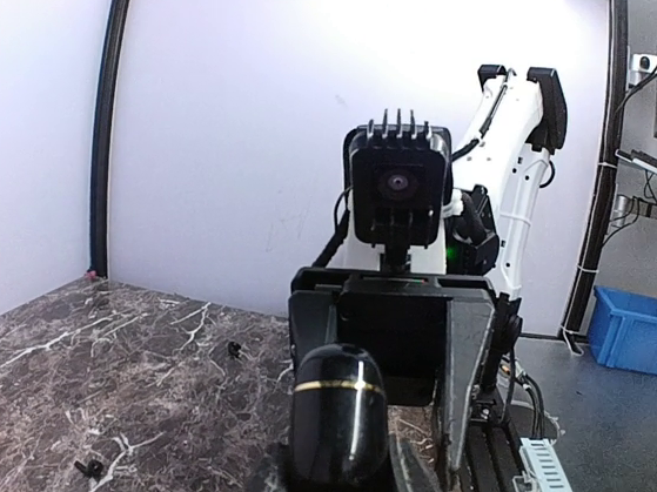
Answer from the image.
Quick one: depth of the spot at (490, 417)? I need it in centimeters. 44.1 centimeters
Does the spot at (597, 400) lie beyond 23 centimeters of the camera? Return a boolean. True
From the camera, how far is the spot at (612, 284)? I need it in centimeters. 84.5 centimeters
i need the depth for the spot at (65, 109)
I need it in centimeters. 64.2 centimeters
